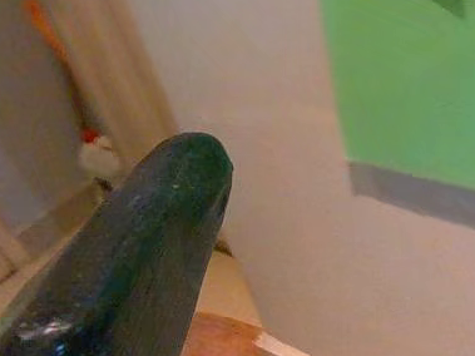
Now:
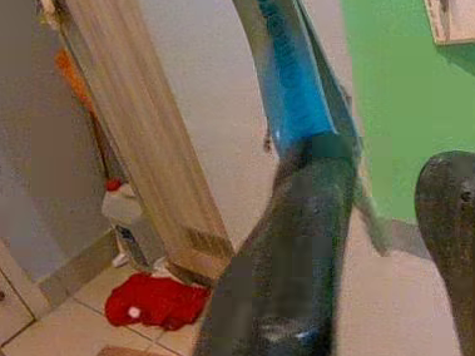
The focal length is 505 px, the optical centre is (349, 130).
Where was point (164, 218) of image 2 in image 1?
hidden
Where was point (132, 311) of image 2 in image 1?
hidden
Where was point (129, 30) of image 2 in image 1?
out of view
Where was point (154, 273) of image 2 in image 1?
hidden
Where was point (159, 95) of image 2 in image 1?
[131, 42]
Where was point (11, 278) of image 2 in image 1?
out of view
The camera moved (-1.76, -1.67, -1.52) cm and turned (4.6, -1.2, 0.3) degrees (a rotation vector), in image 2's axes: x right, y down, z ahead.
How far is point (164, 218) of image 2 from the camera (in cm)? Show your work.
In image 1: hidden, so can't triangulate
Estimated depth ≈ 107.9 cm
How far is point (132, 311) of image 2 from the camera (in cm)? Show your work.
In image 1: hidden, so can't triangulate
Estimated depth ≈ 112.6 cm
